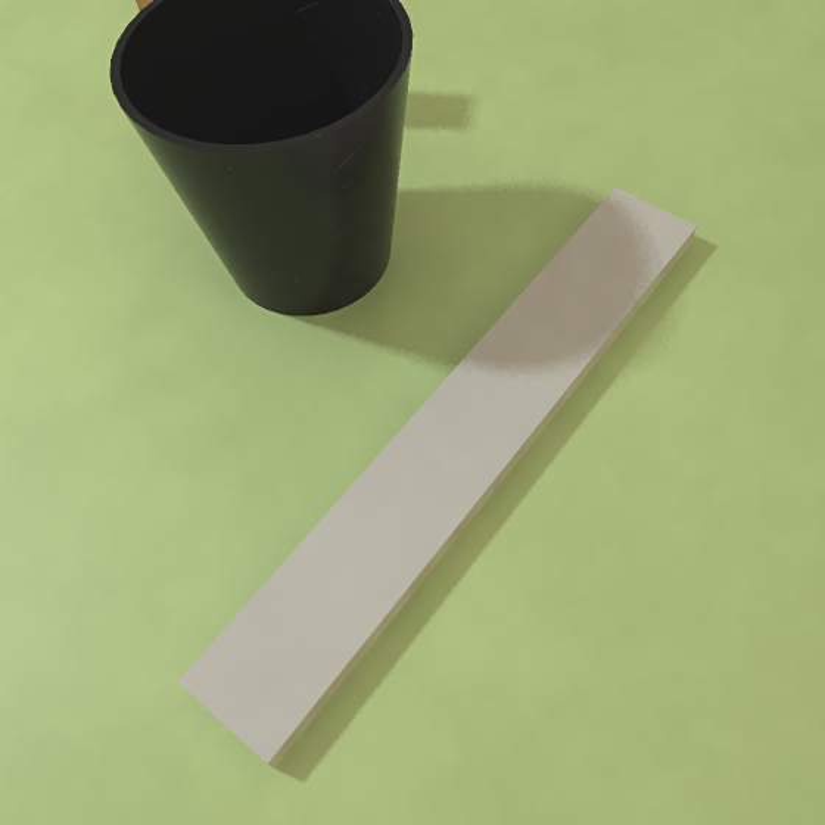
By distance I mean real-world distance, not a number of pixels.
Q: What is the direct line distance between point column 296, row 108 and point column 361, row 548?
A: About 16.6 centimeters.
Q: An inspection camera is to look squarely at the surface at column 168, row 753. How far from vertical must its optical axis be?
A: About 0 deg.
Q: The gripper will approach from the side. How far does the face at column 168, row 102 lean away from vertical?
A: About 9 deg.
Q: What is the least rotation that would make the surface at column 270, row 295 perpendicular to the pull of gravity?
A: About 81 deg.
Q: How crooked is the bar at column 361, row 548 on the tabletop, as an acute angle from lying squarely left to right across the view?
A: About 52 deg.
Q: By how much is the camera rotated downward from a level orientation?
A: About 59 deg.
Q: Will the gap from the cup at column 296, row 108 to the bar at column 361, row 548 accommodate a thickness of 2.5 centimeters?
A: Yes.
